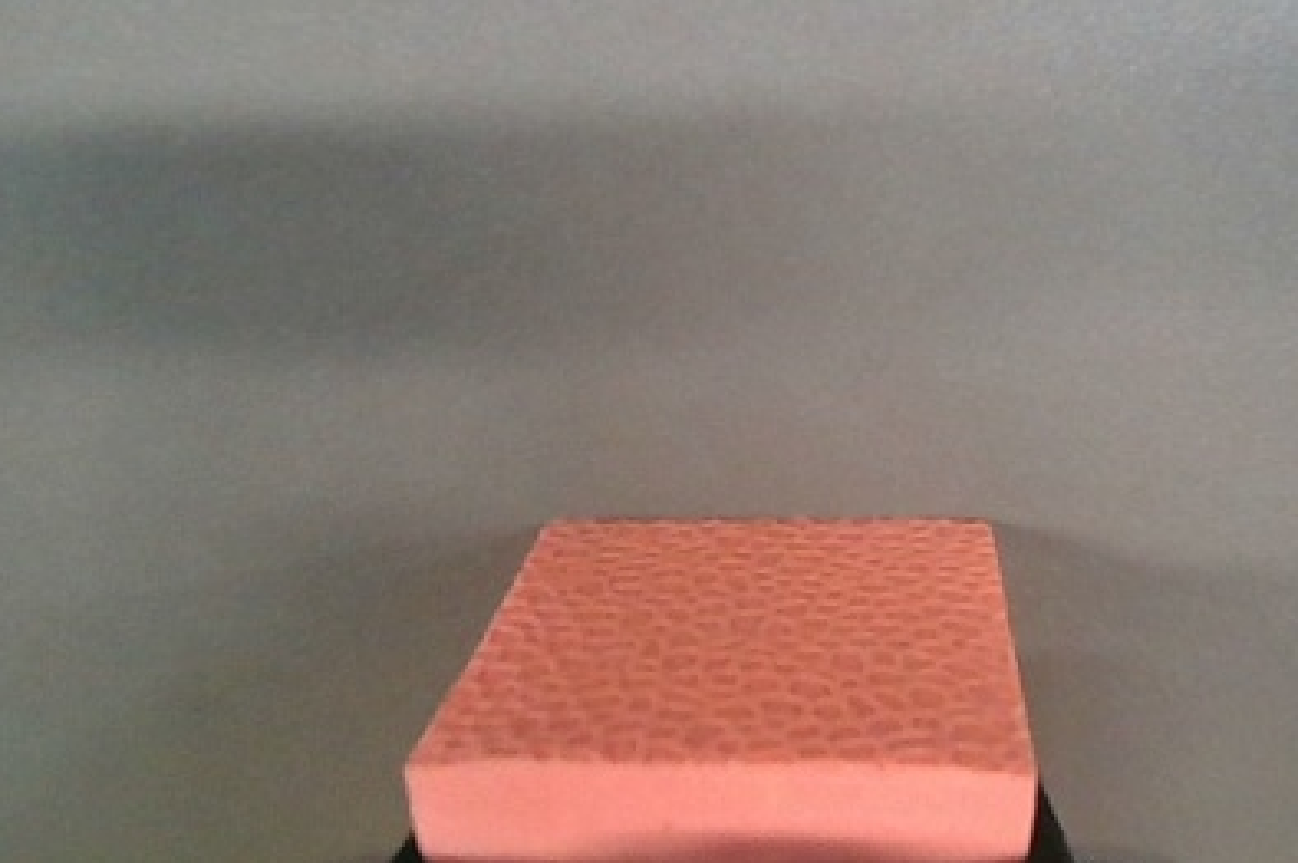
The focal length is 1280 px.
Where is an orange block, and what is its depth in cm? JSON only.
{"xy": [723, 772], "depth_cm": 11.6}
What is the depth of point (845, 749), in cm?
11.8
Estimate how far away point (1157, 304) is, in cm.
16.3
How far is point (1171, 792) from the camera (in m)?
0.182
